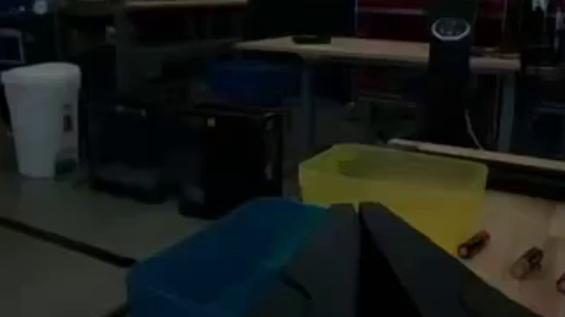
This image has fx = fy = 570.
What's the range from the camera to pixel 51,13? (Unit: metres) Leave out the unit. Answer: 3.66
Estimate the camera's range to pixel 479,155. (Unit: metres) Leave out the unit. Answer: 0.88
Give the 3D distance separating pixel 85,155 and pixel 479,155. (Unit: metres) Leave out the unit. Answer: 2.94
How far from the camera would you say pixel 537,129 is? (Unit: metres) Leave out the unit. Answer: 3.32
Looking at this photo, is pixel 234,108 or pixel 400,226 farther from where the picture was taken? Answer: pixel 234,108
Can you tell if pixel 259,217 is closer to the camera than pixel 85,155? Answer: yes
